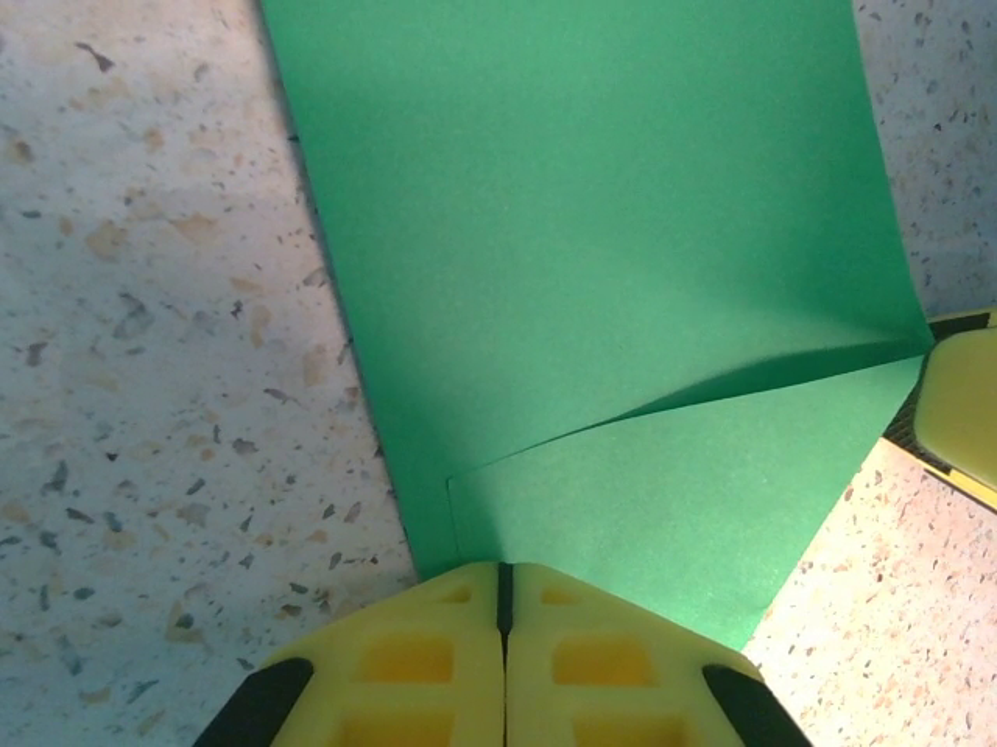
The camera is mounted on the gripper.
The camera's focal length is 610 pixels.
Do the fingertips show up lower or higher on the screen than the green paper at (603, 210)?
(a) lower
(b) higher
(a)

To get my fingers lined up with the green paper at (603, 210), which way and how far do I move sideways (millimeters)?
Right by 14 mm.

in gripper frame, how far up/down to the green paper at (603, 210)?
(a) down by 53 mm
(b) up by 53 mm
(b)

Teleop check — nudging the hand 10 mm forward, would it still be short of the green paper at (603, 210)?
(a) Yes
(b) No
(a)

